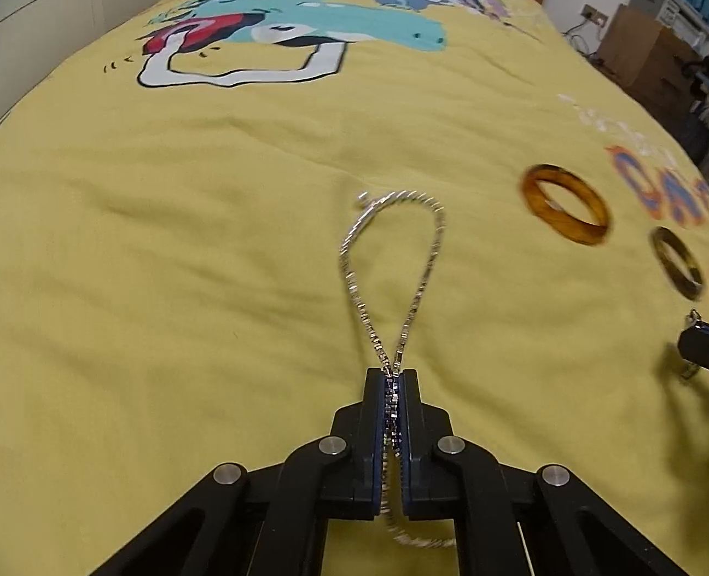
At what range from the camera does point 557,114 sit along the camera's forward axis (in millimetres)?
291

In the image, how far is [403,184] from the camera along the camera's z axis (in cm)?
18.8

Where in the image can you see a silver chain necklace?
(360, 296)

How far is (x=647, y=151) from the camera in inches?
12.47

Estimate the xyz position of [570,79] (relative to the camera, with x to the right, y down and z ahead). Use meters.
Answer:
(0.390, -0.398, 0.442)

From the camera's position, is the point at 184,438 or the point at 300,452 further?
the point at 184,438

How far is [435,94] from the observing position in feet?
0.845

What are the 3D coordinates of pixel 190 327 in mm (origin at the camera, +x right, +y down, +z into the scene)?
(-72, 17, 135)

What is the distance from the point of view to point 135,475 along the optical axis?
100 mm

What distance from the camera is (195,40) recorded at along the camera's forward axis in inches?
12.67

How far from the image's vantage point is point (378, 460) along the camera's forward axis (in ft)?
0.241

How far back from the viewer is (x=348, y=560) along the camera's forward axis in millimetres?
94

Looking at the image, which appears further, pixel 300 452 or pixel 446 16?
pixel 446 16

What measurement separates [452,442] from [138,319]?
14.0 cm

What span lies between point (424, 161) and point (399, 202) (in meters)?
0.045

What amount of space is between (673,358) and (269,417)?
0.243m

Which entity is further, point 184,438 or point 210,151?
point 210,151

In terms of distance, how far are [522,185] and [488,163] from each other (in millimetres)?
28
